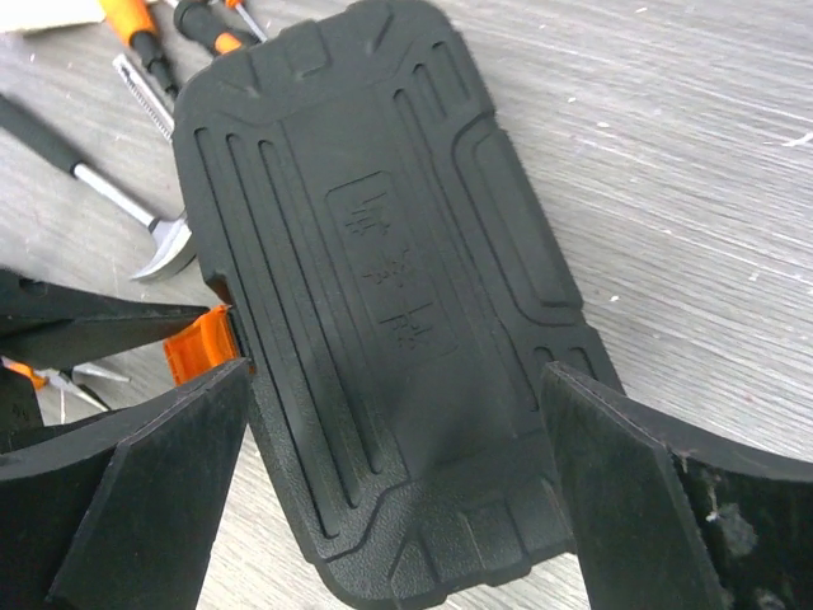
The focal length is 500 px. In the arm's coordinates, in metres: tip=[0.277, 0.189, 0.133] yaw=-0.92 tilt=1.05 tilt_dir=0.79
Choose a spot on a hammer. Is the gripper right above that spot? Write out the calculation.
Hammer: pixel (170, 234)
Spot straight below the gripper: (420, 375)
Gap right in the image ≈ -0.162 m
Gap up in the image ≈ 0.087 m
Image right, in the arm's axes = (cos(yaw), sin(yaw)) = (cos(-0.92), sin(-0.92)) = (0.606, -0.796)
Image up, in the arm's axes = (-sin(yaw), cos(yaw)) = (0.796, 0.606)
Move = gap right × image right + gap up × image up = -0.162 × (0.606, -0.796) + 0.087 × (0.796, 0.606) = (-0.029, 0.182) m
Target = tip + move = (0.277, 0.189) + (-0.029, 0.182) = (0.248, 0.371) m
Length of the move = √((-0.029)² + 0.182²) = 0.184 m
Lined up (within 0.02 m)? 0.184 ≥ 0.02, so no
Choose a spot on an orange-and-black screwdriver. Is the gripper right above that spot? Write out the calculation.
Orange-and-black screwdriver: pixel (131, 22)
Spot straight below the gripper: (420, 375)
Gap right in the image ≈ -0.196 m
Gap up in the image ≈ 0.228 m
Image right, in the arm's axes = (cos(yaw), sin(yaw)) = (cos(-0.92), sin(-0.92)) = (0.606, -0.796)
Image up, in the arm's axes = (-sin(yaw), cos(yaw)) = (0.796, 0.606)
Move = gap right × image right + gap up × image up = -0.196 × (0.606, -0.796) + 0.228 × (0.796, 0.606) = (0.063, 0.294) m
Target = tip + move = (0.277, 0.189) + (0.063, 0.294) = (0.340, 0.483) m
Length of the move = √(0.063² + 0.294²) = 0.301 m
Lined up (within 0.02 m)? 0.301 ≥ 0.02, so no
